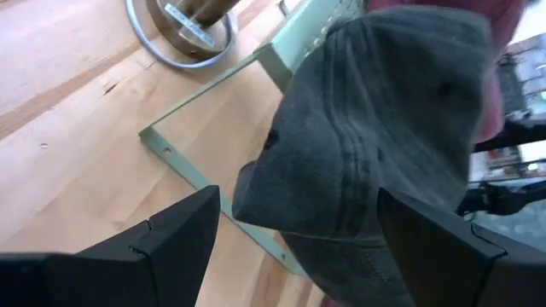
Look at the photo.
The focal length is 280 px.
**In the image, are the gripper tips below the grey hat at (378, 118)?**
yes

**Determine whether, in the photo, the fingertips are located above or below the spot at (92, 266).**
above

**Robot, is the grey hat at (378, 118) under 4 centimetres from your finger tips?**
no

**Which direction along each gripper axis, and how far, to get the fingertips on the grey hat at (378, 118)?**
4.0 centimetres right; 2.7 centimetres up; 3.5 centimetres forward

